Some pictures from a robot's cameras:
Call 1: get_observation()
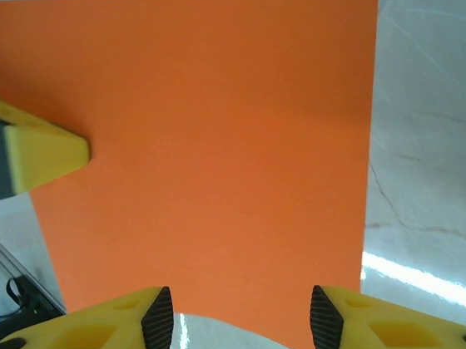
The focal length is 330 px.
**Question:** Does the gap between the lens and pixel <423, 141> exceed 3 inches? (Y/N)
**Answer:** Y

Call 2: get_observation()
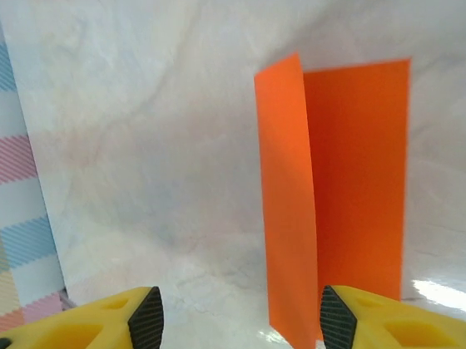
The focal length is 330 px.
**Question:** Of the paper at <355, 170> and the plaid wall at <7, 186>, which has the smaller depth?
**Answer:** paper

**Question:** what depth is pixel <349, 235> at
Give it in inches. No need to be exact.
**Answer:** 8

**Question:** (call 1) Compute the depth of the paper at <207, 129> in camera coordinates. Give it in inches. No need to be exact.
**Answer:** 7

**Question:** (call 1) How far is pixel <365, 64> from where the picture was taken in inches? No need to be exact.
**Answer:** 5

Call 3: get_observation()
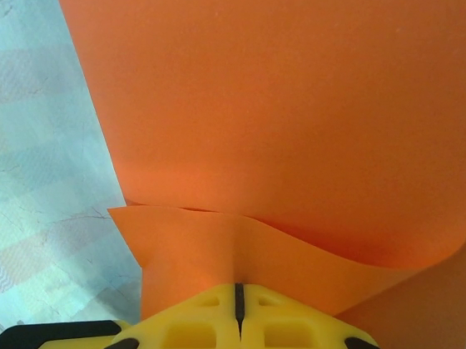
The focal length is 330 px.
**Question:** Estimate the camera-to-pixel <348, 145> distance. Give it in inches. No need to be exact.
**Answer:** 2

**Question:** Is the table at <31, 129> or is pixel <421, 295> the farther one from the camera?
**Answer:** table at <31, 129>

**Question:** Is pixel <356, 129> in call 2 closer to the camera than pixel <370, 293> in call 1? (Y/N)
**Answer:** N

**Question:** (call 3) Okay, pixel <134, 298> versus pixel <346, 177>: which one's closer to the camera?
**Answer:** pixel <346, 177>

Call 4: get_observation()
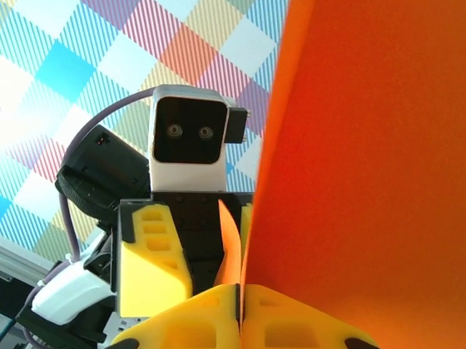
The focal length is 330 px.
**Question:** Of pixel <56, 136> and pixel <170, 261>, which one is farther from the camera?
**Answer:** pixel <56, 136>

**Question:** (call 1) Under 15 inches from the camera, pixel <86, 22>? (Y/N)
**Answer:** Y

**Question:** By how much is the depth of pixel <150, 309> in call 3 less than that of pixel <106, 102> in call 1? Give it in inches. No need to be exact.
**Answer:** 2

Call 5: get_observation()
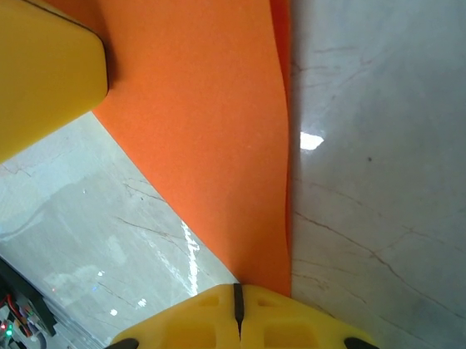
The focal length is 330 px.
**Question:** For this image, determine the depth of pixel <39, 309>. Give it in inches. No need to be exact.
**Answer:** 12

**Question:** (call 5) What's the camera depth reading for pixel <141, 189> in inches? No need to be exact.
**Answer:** 4

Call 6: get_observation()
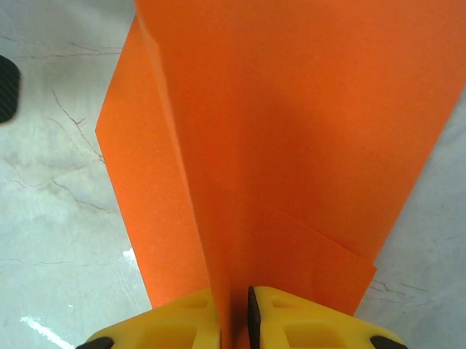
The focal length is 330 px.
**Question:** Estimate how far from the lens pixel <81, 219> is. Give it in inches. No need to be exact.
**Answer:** 4

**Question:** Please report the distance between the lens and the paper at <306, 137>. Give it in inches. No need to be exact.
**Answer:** 3

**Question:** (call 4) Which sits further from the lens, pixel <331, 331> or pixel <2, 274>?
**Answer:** pixel <2, 274>

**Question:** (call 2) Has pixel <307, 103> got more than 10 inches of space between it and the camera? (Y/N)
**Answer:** N

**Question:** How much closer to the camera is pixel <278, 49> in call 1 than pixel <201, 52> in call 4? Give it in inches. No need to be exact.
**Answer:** 18

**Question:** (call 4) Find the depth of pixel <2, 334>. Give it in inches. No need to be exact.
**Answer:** 20

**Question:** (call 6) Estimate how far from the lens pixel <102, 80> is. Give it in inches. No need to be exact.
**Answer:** 4

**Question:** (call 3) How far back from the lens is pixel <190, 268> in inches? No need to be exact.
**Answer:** 4

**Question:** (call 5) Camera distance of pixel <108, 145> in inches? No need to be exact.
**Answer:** 4

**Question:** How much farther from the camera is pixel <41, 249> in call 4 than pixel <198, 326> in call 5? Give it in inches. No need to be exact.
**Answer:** 20

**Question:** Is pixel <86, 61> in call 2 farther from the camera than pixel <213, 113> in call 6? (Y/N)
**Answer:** Y

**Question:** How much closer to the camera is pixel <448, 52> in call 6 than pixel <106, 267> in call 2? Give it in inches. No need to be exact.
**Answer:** 16

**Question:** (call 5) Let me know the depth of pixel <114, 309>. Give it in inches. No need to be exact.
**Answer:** 7

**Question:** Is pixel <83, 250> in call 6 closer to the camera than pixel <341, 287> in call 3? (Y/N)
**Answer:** N

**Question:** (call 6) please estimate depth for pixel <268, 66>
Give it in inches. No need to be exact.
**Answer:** 3

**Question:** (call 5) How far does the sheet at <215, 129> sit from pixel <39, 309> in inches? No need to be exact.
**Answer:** 13

